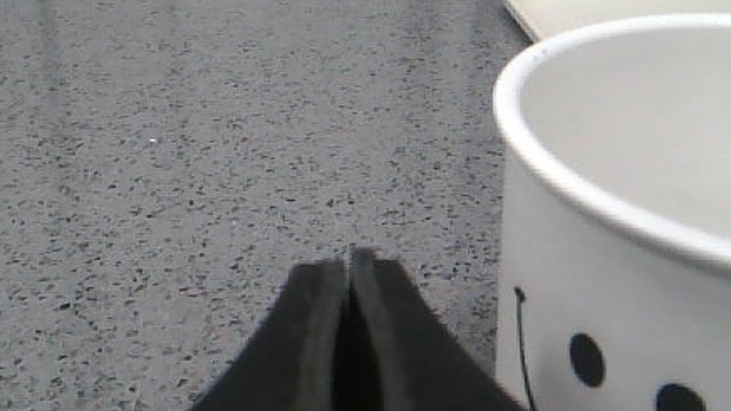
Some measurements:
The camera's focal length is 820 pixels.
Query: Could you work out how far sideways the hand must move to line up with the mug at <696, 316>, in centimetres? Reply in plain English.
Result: Measured sideways from the fingers, the position of the mug at <696, 316> is 4.6 centimetres to the right.
